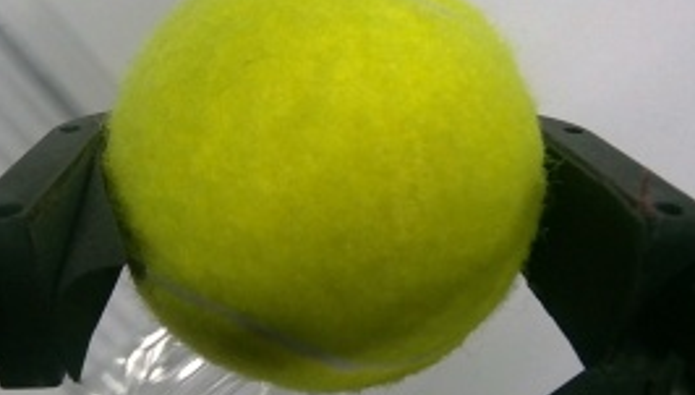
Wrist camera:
I want to know how far the yellow tennis ball located at (325, 166) is from point (158, 328). In cm, please. No need to be exact. Say it as you would aloud.
Seventeen centimetres
From the camera, how far is the yellow tennis ball located at (325, 166)? In cm, please. No need to be exact. Say it as you would aloud.
Seven centimetres
depth of point (382, 213)
In cm, please. No need to be exact. Say it as you would aloud.
Eight centimetres
What is the distance between the camera and point (479, 90)? In cm, please. No need to be exact. Say it as you would aloud.
Eight centimetres
What's the depth of point (401, 200) in this frame? In cm, please. No need to be exact. Say it as you would aloud.
Eight centimetres
How much distance separates the camera from point (309, 239)? In cm, please. No need to be exact. Say it as you would aloud.
Eight centimetres
How far from the camera would you say point (557, 9) is? In cm, please. No need to be exact. Say it as you would aloud.
Twenty-two centimetres
is the camera less than 40 centimetres away from point (158, 328)
(yes/no)
Yes
